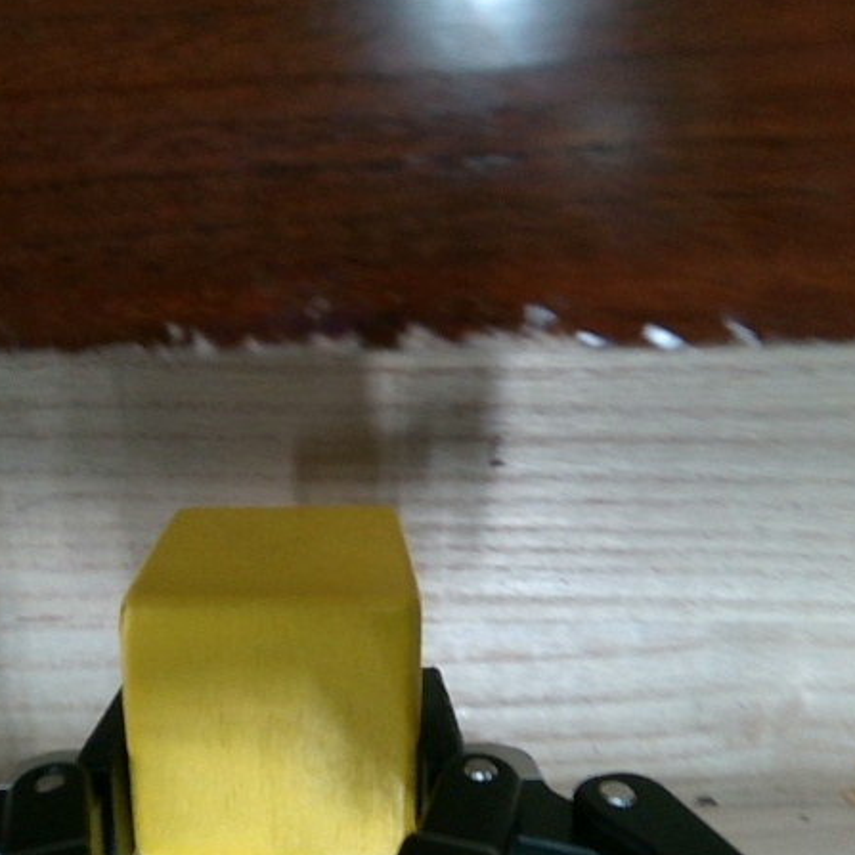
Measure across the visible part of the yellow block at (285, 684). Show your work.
Real size ~ 4.9 cm
Opposite edges: (125, 684), (417, 684)
Size in the image = 417 - 125 = 292 px
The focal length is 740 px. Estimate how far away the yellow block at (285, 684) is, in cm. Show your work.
Distance = focal length * real size / size in the image = 740 * 4.9 / 292 = 12.4 cm
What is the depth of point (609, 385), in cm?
17.7
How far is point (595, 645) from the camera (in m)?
0.19
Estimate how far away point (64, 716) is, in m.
0.20
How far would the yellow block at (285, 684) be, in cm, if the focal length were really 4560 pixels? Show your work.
Distance = focal length * real size / size in the image = 4560 * 4.9 / 292 = 76.5 cm
